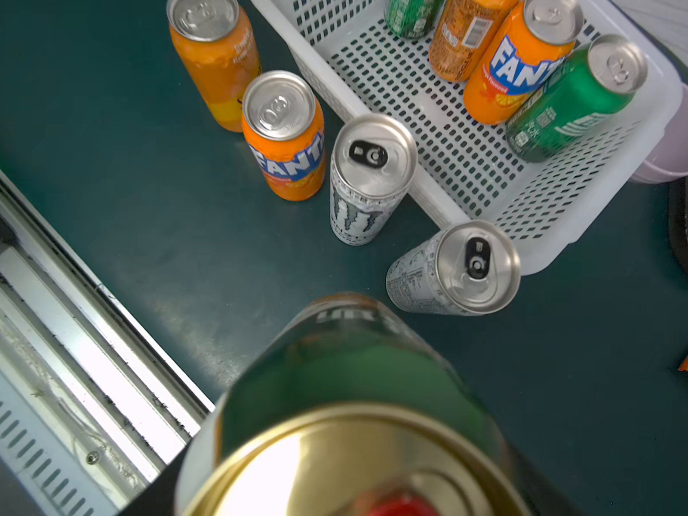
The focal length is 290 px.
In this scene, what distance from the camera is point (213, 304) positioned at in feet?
0.99

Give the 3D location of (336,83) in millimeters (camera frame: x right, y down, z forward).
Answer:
(-6, -132, 232)

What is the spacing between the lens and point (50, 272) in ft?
0.95

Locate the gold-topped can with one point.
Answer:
(351, 366)

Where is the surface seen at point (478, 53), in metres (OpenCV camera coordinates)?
(0.145, -0.206, 0.310)

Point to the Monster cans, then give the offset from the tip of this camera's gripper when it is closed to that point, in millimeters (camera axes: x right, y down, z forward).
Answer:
[368, 178], offset (16, -96, 89)

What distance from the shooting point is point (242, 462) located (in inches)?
2.06

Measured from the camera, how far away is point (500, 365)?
0.32 m

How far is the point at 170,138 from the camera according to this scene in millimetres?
329

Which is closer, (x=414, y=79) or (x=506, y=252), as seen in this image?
(x=506, y=252)

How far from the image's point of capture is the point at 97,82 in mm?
332

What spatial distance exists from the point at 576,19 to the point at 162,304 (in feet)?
1.53

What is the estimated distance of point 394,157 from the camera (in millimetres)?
189

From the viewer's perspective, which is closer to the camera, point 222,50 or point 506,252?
point 506,252

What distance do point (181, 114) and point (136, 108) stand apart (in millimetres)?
52

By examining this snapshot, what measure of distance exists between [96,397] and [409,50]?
0.50 meters

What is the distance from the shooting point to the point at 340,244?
1.070 feet

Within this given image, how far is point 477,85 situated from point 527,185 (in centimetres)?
12.0

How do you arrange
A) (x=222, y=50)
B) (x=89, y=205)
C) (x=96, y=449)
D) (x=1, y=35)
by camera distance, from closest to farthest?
(x=222, y=50), (x=96, y=449), (x=89, y=205), (x=1, y=35)
